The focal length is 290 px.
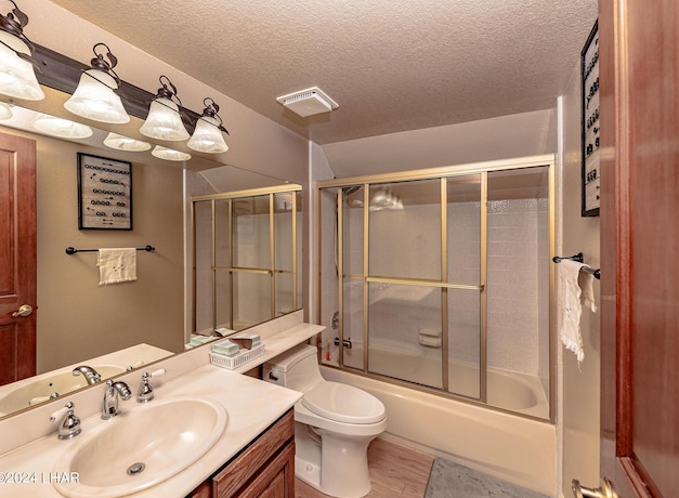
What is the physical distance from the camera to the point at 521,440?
1.79 m

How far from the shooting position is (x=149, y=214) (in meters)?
1.40

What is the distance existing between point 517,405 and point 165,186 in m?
2.95

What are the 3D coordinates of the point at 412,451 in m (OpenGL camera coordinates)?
(0.52, -1.46, -2.09)

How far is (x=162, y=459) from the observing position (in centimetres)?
105

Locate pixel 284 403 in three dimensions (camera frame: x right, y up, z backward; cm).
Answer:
(-23, -64, -121)

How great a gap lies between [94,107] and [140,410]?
117cm

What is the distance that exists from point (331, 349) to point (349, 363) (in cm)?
20

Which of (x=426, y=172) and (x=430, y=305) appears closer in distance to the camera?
(x=426, y=172)

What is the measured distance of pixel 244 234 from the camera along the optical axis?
79.5 inches

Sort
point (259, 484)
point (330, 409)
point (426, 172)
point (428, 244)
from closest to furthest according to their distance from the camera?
point (259, 484) → point (330, 409) → point (426, 172) → point (428, 244)

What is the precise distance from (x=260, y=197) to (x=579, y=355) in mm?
1949

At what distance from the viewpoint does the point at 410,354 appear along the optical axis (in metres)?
2.86

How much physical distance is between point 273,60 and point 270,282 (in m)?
1.43

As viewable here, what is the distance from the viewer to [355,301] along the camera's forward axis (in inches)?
113

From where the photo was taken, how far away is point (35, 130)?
102 centimetres

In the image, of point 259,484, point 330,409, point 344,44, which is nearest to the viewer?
point 259,484

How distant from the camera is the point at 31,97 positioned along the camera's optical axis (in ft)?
3.08

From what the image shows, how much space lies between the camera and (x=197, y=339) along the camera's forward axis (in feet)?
5.23

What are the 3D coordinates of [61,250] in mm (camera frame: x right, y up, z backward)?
(-1058, -6, -1100)

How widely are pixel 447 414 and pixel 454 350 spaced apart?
0.85 metres

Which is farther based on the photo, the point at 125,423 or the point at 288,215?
the point at 288,215
